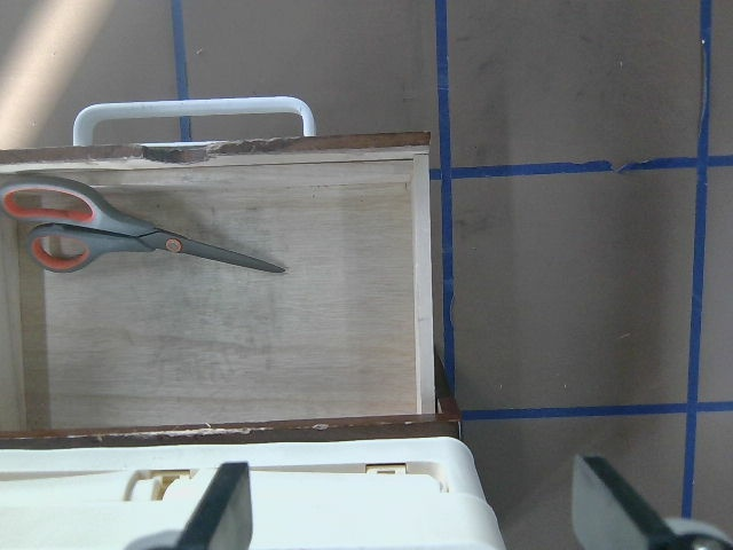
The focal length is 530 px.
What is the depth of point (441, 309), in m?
0.513
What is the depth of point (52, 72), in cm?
49.6
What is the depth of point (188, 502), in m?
0.258
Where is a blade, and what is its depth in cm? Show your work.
Location: (162, 240)
Endpoints: (144, 236), (278, 265)
Apparent size = sqrt((278 - 144)**2 + (265 - 236)**2) = 137 px
Real size ~ 9.6 cm
Distance from the camera = focal length * real size / apparent size = 530 * 9.6 / 137 = 37.1 cm
